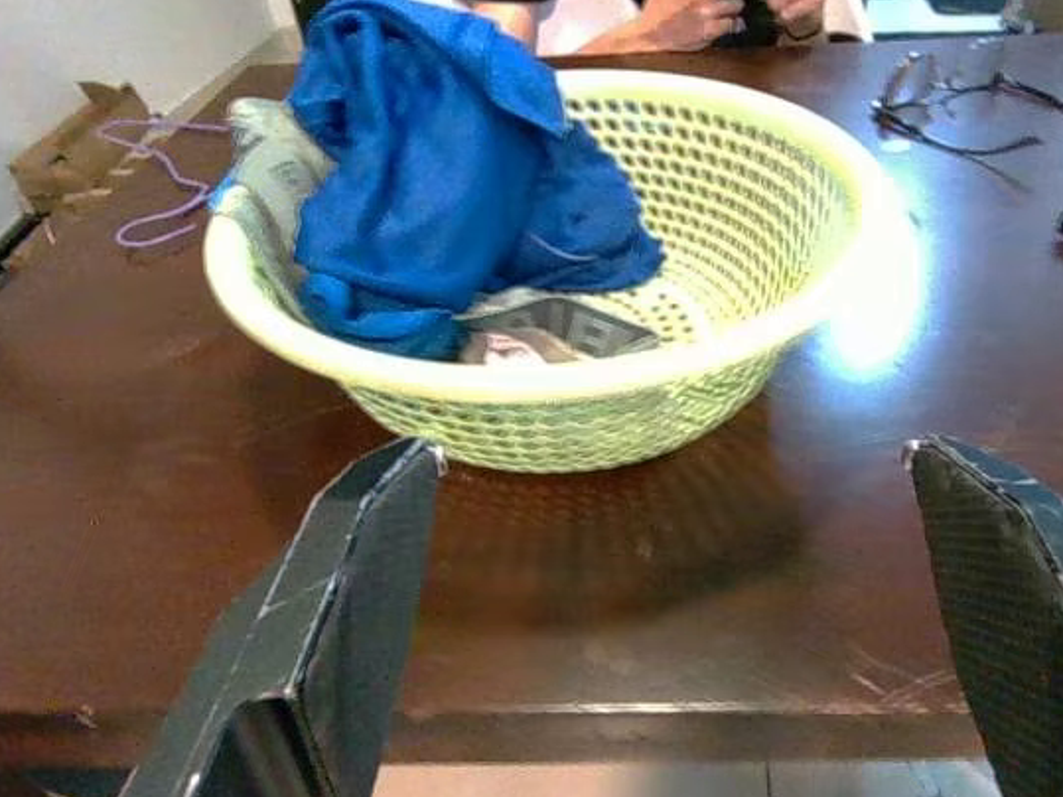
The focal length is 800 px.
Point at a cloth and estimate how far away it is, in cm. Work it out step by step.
Position in the image: (462, 190)
Opposite edges: (302, 214), (563, 109)
Size in the image = √((563 − 302)² + (214 − 109)²) = 281 px
Actual size ≈ 14.0 cm
Depth = focal length × actual size ÷ size in the image = 800 × 14.0 ÷ 281 = 39.9 cm
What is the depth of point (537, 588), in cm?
28.9
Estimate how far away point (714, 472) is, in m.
0.33
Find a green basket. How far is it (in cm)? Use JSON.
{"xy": [760, 194], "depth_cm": 42.8}
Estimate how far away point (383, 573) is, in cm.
8.7
